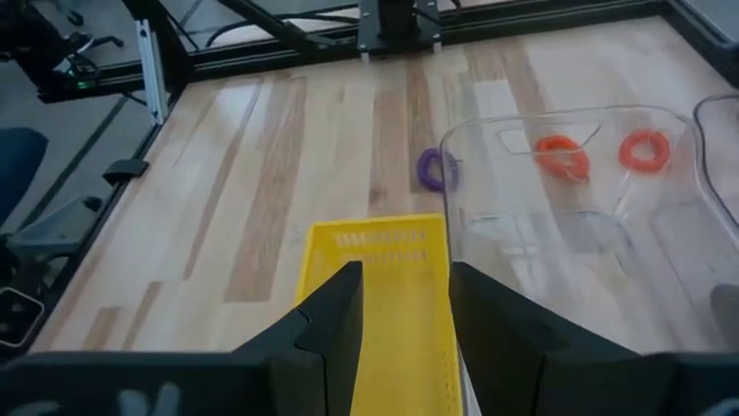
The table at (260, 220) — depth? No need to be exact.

About 40 cm from the camera.

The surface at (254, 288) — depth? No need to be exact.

About 35 cm from the camera.

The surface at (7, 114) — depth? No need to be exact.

About 249 cm from the camera.

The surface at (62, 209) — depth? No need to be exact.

About 175 cm from the camera.

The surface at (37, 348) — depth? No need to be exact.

About 35 cm from the camera.

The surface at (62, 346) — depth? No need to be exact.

About 34 cm from the camera.

